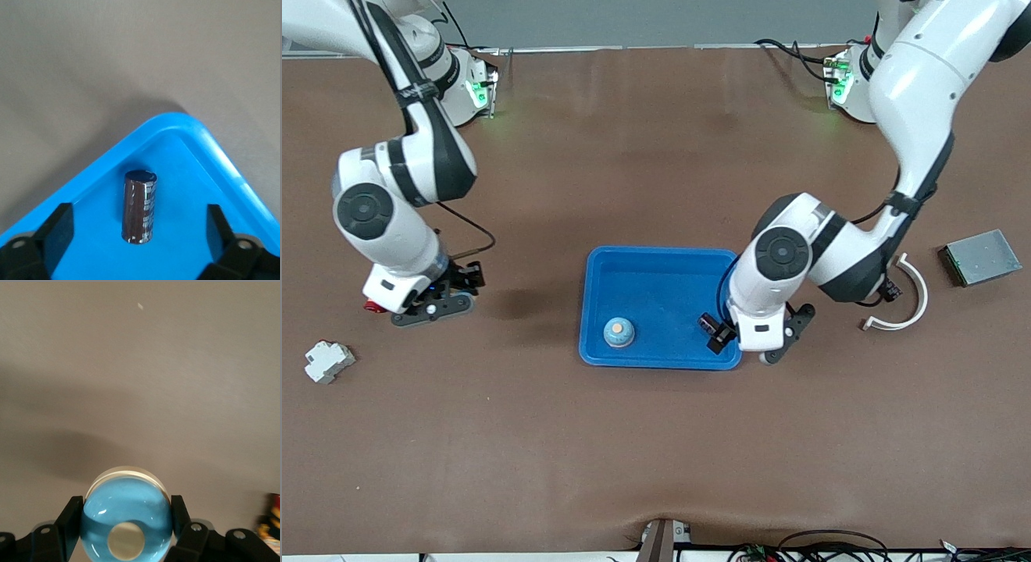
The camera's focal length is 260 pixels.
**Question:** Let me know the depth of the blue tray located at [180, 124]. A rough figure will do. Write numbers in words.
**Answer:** two hundred nine millimetres

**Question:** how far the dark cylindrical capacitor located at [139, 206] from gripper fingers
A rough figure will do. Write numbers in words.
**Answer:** sixty-two millimetres

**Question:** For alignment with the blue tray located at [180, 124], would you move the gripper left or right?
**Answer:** right

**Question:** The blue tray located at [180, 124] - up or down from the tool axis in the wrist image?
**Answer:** up

